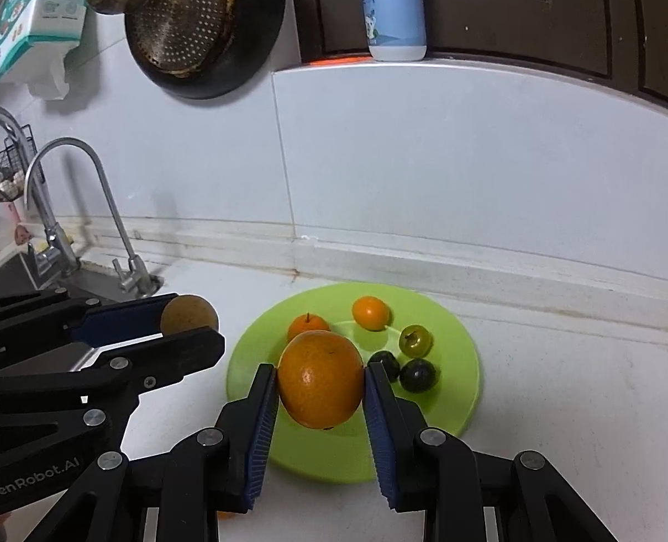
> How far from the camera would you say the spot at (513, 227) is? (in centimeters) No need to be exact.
Around 31 centimeters
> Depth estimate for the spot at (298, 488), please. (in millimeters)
Around 207 millimeters
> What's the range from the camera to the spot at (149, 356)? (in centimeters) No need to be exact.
Around 11 centimeters
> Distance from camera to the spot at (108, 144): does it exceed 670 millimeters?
No
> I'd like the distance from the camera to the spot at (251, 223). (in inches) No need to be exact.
Around 17 inches
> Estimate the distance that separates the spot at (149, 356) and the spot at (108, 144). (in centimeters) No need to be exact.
Around 51 centimeters
